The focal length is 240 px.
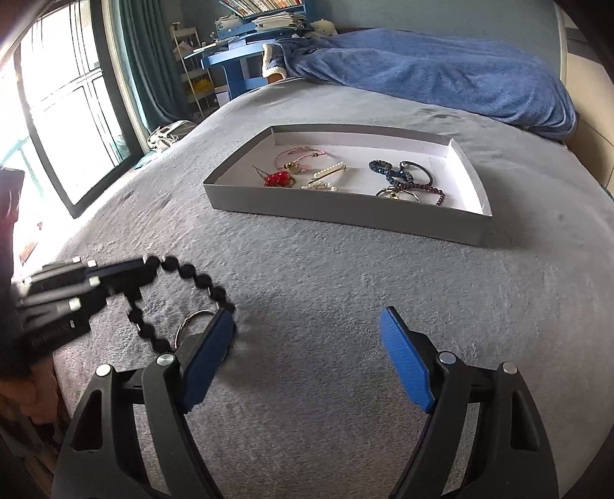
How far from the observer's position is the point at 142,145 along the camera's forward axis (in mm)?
1542

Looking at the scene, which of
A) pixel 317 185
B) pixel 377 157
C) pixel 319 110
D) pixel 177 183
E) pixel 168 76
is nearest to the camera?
pixel 317 185

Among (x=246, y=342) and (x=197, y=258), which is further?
(x=197, y=258)

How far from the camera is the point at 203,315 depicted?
16.7 cm

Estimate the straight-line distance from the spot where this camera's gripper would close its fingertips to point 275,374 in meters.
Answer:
0.044

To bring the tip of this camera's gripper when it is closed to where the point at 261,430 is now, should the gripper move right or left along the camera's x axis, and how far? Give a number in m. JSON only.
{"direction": "left", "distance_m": 0.026}

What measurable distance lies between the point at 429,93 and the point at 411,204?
2.657 feet

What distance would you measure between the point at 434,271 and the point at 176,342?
0.210m

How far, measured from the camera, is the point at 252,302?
17.2cm

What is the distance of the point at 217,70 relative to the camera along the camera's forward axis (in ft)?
5.049

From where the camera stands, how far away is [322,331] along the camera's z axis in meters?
0.150

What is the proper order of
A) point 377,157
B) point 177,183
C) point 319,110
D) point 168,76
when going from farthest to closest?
point 168,76, point 319,110, point 177,183, point 377,157

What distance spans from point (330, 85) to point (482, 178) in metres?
0.799

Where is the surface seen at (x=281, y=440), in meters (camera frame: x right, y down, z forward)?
(-0.013, 0.106, 0.102)

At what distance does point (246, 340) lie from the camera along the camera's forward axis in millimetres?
151

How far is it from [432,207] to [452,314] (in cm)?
8.5

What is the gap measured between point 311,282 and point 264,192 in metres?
0.095

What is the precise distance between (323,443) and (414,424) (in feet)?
0.176

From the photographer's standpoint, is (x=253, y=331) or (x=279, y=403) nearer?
(x=279, y=403)

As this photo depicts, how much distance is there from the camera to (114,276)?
11.4cm

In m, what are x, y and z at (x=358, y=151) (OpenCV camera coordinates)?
(0.080, -0.147, 0.318)

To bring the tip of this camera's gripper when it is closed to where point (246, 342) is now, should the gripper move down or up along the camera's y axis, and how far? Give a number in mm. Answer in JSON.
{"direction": "down", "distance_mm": 25}

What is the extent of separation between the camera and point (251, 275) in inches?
7.44

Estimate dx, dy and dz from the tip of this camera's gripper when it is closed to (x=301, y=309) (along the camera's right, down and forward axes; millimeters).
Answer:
(-3, 4, 34)

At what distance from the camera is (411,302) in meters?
0.155

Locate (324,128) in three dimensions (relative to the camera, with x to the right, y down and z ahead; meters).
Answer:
(0.031, -0.190, 0.327)

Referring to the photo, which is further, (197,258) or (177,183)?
(177,183)
